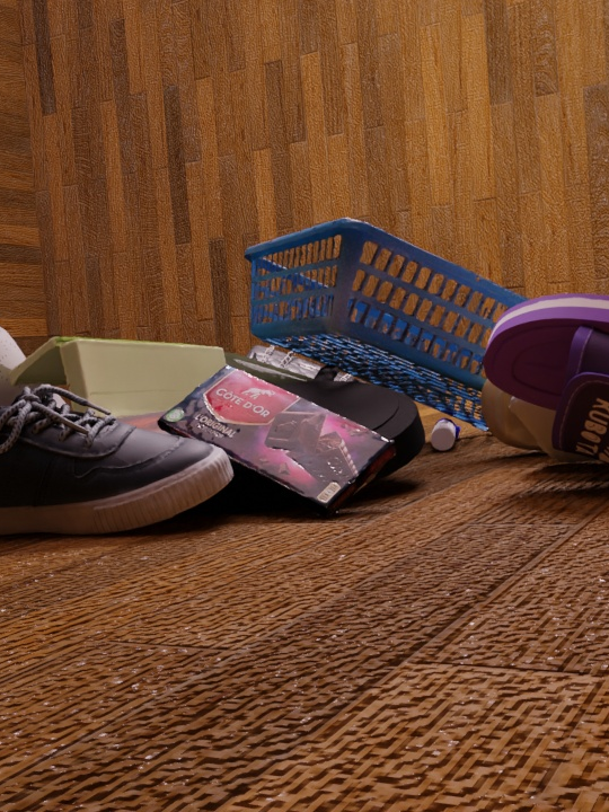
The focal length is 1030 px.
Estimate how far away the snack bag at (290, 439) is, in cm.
69.8
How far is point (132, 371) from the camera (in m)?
0.84
